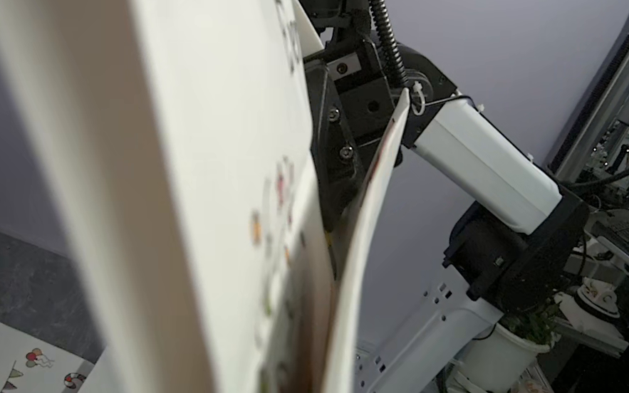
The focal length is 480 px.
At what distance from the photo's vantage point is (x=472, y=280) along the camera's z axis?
48.4cm

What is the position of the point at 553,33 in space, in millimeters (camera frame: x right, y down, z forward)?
(346, -226, 697)

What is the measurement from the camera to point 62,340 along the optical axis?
64.7 centimetres

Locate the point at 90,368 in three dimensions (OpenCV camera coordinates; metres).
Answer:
(-0.290, 0.204, 0.626)

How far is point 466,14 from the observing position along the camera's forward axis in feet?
2.247

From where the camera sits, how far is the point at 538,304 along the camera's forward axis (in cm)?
48.6

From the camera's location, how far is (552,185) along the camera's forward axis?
0.444 meters

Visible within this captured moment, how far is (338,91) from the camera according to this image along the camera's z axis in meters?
0.239

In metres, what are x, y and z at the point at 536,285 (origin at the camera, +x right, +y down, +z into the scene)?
(0.205, 0.075, 0.470)

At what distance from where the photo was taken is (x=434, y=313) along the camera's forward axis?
0.501 m

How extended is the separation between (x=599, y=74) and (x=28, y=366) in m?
0.861

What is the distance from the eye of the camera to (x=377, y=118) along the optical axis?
0.793 feet

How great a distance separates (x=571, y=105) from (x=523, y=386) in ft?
1.751

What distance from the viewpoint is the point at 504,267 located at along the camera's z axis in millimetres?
462
